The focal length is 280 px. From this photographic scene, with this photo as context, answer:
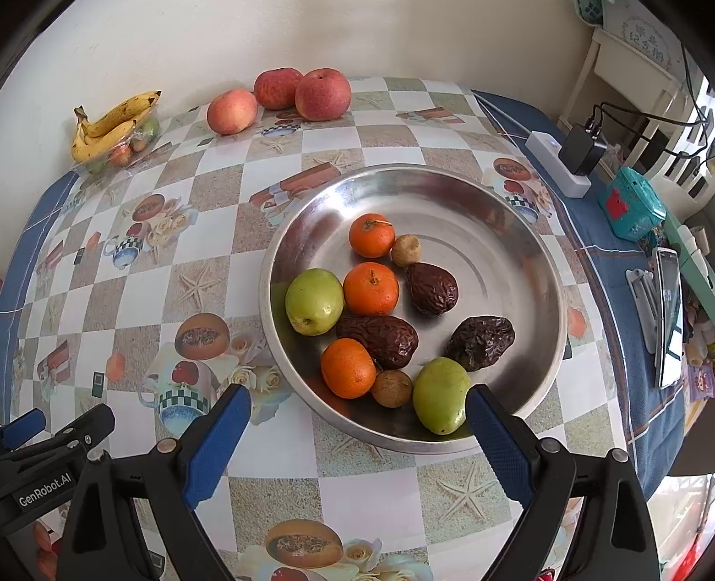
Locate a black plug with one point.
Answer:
(581, 152)

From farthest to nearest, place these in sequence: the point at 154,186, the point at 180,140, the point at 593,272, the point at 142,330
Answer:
the point at 180,140 → the point at 154,186 → the point at 593,272 → the point at 142,330

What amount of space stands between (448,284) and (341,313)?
77 millimetres

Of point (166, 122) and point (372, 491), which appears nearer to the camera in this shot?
point (372, 491)

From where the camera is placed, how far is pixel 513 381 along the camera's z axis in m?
0.174

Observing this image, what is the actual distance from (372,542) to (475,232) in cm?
26.5

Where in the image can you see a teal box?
[632, 209]

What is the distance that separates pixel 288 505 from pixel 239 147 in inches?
14.69

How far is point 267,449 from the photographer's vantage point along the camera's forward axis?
0.163 metres

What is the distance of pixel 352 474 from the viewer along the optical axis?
157 mm

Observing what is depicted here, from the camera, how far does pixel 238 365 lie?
7.47 inches

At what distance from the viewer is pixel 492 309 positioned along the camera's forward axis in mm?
212

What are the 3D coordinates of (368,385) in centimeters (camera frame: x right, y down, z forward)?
(0.7, 5.5, 15.7)

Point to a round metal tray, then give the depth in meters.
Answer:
(517, 250), 0.220 meters

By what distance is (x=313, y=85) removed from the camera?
282 millimetres

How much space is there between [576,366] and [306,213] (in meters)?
0.268

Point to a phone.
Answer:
[668, 315]

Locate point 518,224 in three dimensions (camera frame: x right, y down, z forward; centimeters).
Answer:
(14.3, -6.1, 21.7)

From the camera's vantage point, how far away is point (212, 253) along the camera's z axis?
0.235m

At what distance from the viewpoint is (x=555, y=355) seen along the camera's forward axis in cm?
16.0

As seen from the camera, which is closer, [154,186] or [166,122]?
[154,186]
